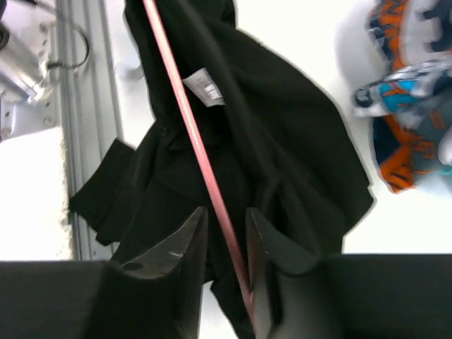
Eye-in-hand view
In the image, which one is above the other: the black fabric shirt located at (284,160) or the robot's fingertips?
the black fabric shirt located at (284,160)
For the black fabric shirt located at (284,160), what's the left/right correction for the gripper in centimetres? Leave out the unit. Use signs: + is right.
+6
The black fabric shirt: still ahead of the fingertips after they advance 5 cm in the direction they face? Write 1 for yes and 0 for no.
1
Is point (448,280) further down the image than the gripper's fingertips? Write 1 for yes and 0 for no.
1
